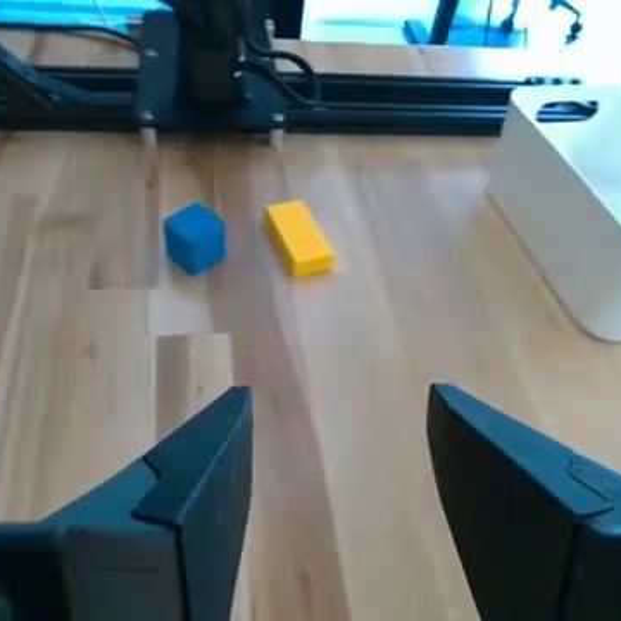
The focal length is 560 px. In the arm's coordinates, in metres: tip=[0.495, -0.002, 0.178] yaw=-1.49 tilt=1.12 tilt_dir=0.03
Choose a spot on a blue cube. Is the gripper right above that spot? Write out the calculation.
Blue cube: pixel (192, 225)
Where the gripper would land: below the picture
Offset right in the picture ≈ -0.065 m
Offset up in the picture ≈ 0.231 m
Picture right, in the arm's axes = (cos(yaw), sin(yaw)) = (cos(-1.49), sin(-1.49)) = (0.081, -0.997)
Picture up, in the arm's axes = (-sin(yaw), cos(yaw)) = (0.997, 0.081)
Move = offset right × picture right + offset up × picture up = -0.065 × (0.081, -0.997) + 0.231 × (0.997, 0.081) = (0.225, 0.084) m
Target = tip + move = (0.495, -0.002) + (0.225, 0.084) = (0.720, 0.082) m
Length of the move = √(0.225² + 0.084²) = 0.240 m
Lined up (within 0.02 m)? 0.240 ≥ 0.02, so no
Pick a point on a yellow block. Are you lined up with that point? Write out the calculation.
Yellow block: pixel (304, 249)
Where the gripper would land: below the picture
Offset right in the picture ≈ 0.011 m
Offset up in the picture ≈ 0.234 m
Picture right, in the arm's axes = (cos(yaw), sin(yaw)) = (cos(-1.49), sin(-1.49)) = (0.081, -0.997)
Picture up, in the arm's axes = (-sin(yaw), cos(yaw)) = (0.997, 0.081)
Move = offset right × picture right + offset up × picture up = 0.011 × (0.081, -0.997) + 0.234 × (0.997, 0.081) = (0.234, 0.008) m
Target = tip + move = (0.495, -0.002) + (0.234, 0.008) = (0.729, 0.006) m
Length of the move = √(0.234² + 0.008²) = 0.234 m
Lined up (within 0.02 m)? 0.234 ≥ 0.02, so no
